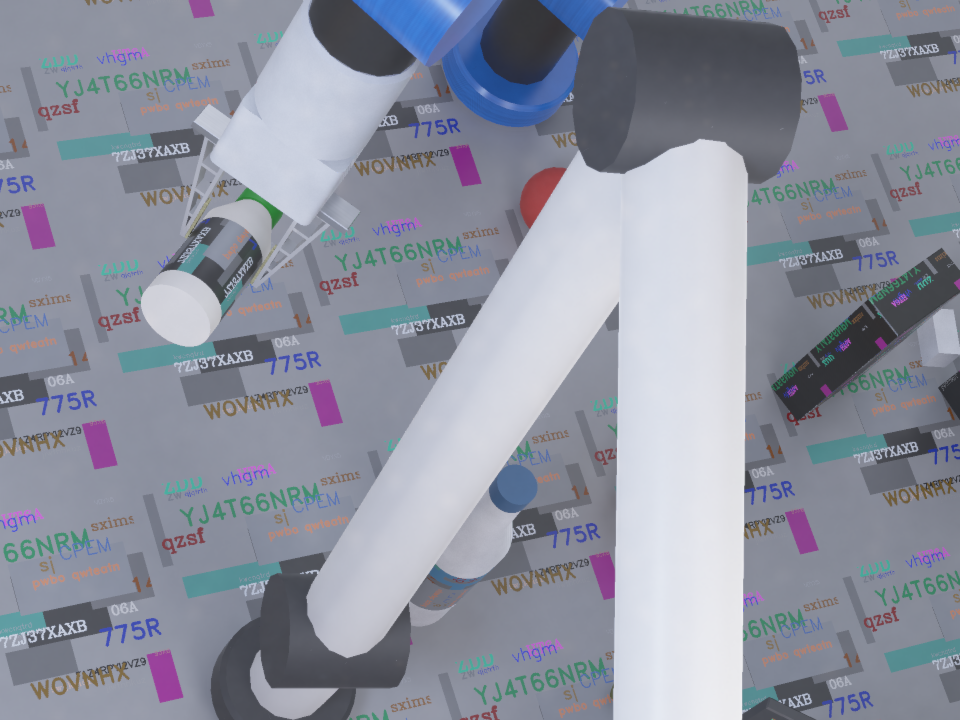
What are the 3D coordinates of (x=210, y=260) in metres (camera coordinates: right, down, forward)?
(-0.168, -0.062, 1.533)

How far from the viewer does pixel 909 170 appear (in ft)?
7.371

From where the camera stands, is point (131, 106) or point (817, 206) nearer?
point (131, 106)

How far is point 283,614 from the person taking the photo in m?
1.679

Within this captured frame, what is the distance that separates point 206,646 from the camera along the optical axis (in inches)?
72.38

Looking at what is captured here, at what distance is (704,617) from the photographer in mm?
1157

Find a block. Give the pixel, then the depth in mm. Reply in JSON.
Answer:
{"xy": [939, 339], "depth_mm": 2145}

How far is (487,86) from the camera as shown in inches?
82.05

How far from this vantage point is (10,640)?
5.874 feet

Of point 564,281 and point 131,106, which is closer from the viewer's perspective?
point 564,281

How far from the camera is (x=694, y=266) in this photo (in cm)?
116.6

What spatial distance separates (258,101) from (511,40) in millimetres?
647

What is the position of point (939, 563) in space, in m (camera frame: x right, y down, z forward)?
(0.389, 0.172, 2.086)

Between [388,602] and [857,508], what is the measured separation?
0.606m

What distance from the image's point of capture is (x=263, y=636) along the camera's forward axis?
1725mm

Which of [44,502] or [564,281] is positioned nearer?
[564,281]

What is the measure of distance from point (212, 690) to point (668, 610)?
73.1 cm

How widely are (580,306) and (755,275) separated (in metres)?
0.858
